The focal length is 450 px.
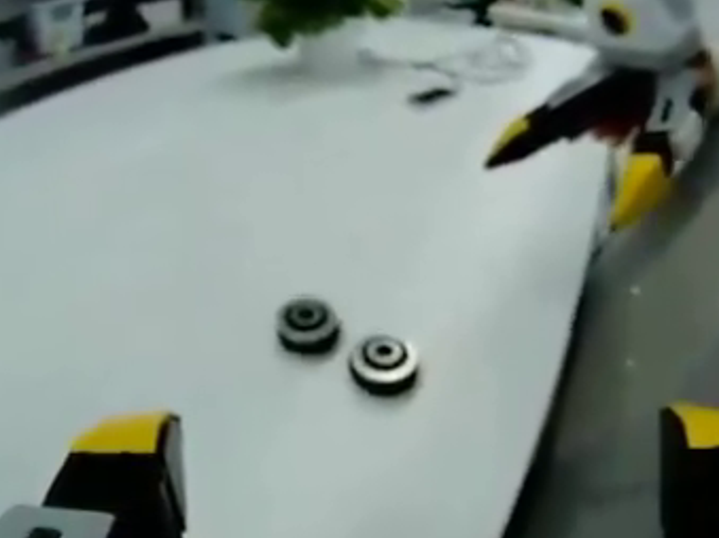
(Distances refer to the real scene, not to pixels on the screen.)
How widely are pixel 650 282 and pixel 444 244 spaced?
0.184 m

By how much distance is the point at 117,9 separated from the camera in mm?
1928

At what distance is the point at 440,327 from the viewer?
0.322m

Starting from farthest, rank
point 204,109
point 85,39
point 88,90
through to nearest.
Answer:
point 85,39 > point 88,90 > point 204,109

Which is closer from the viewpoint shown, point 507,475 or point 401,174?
point 507,475

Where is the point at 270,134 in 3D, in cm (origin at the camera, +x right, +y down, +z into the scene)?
(-13.2, -19.1, 62.4)

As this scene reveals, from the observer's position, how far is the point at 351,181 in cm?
50.5

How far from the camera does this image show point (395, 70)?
951mm

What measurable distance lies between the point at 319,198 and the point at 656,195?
1.096 ft

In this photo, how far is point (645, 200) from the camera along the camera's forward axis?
21.7 centimetres

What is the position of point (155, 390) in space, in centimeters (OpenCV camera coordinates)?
(-13.5, 8.3, 27.1)

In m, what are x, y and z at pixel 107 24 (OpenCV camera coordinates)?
(-1.428, -1.251, 1.912)

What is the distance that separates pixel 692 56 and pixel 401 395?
302mm

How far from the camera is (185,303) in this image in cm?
33.8

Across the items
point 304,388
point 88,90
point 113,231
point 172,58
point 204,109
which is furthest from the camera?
point 172,58

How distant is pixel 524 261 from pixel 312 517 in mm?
280

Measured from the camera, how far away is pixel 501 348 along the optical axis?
0.303 metres

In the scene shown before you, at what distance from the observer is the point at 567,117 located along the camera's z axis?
0.957 ft

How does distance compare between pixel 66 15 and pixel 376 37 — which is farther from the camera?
pixel 66 15

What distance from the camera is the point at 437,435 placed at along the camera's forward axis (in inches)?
9.84

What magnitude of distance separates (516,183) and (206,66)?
0.872 metres

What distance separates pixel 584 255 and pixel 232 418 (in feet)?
1.093

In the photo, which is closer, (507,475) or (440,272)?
(507,475)
